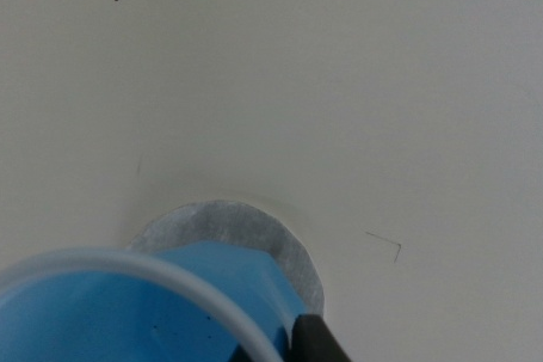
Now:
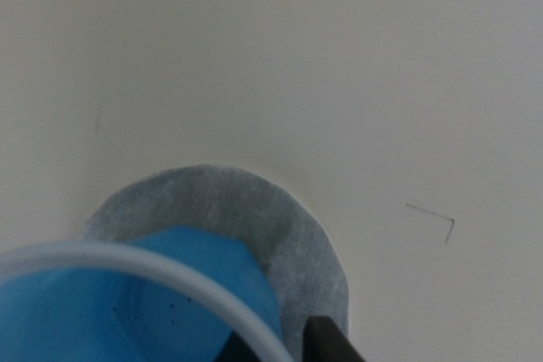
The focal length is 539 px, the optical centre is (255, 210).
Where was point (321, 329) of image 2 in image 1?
on the gripper
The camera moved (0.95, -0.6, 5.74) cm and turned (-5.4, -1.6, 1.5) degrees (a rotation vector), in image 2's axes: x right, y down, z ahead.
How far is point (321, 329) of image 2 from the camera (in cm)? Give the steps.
In image 1: it moves with the camera, so can't triangulate
Depth ≈ 10.7 cm
